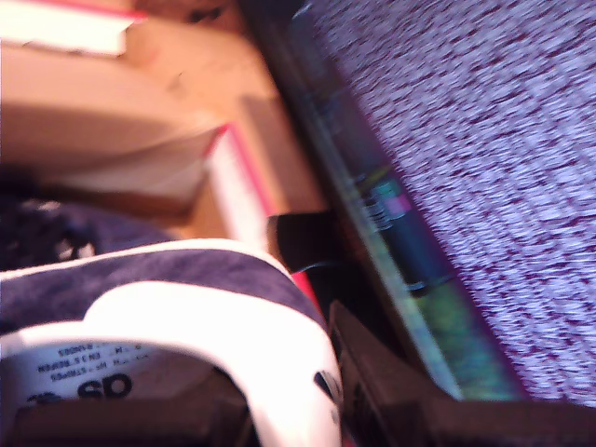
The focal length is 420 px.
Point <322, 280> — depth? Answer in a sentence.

Point <322, 280> lies at roughly 0.264 meters from the camera.

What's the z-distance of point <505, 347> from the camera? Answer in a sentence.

The distance between the lens and point <505, 347> is 0.213 meters.

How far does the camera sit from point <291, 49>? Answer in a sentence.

From the viewpoint of this photo, point <291, 49> is 0.346 meters away.

